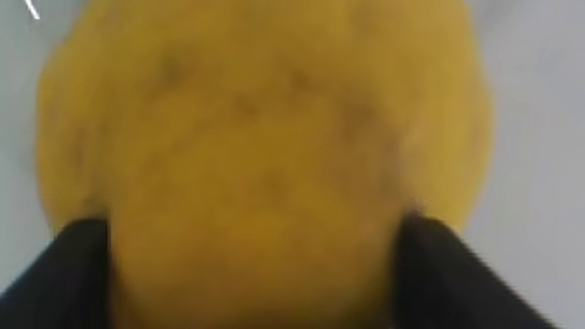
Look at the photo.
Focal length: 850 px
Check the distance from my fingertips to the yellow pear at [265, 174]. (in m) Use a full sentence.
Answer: The distance from the fingertips to the yellow pear at [265, 174] is 0.027 meters.
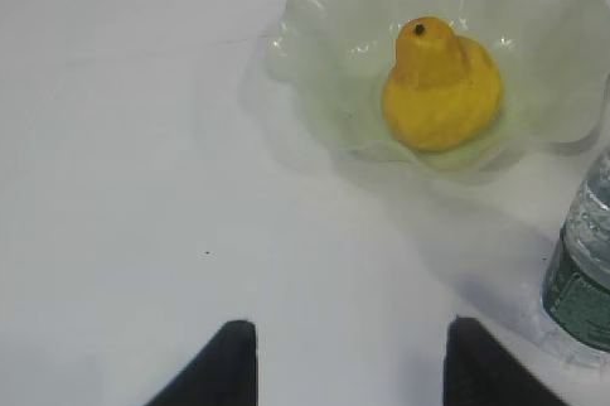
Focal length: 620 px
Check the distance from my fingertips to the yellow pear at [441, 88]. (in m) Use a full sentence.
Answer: The distance from the fingertips to the yellow pear at [441, 88] is 0.262 meters.
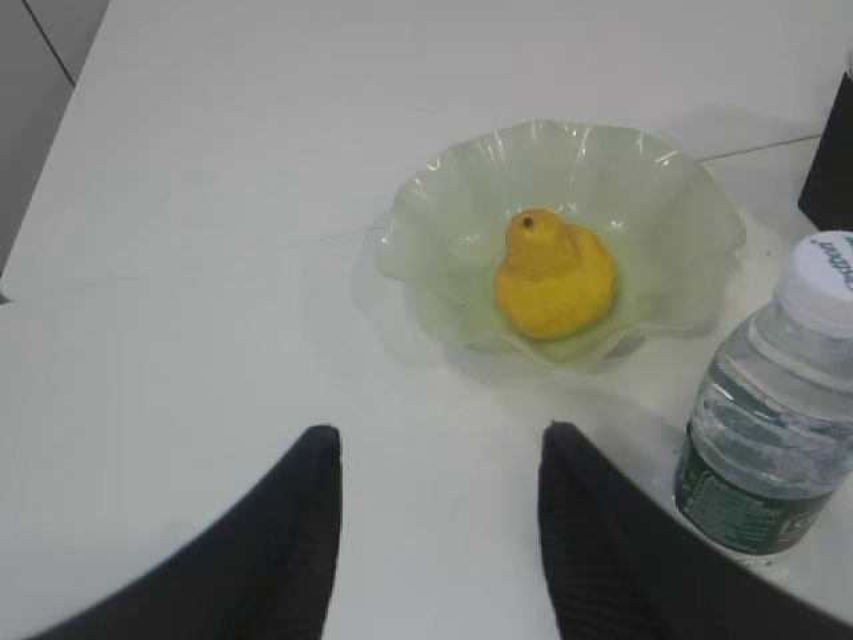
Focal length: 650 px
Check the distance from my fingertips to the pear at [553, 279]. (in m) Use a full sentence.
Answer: The distance from the fingertips to the pear at [553, 279] is 0.268 meters.
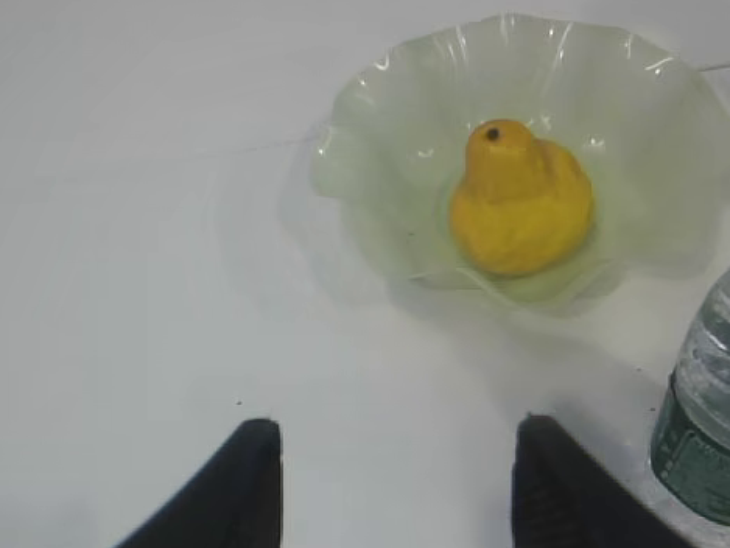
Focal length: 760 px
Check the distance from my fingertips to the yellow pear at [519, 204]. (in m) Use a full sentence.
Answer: The distance from the fingertips to the yellow pear at [519, 204] is 0.263 meters.
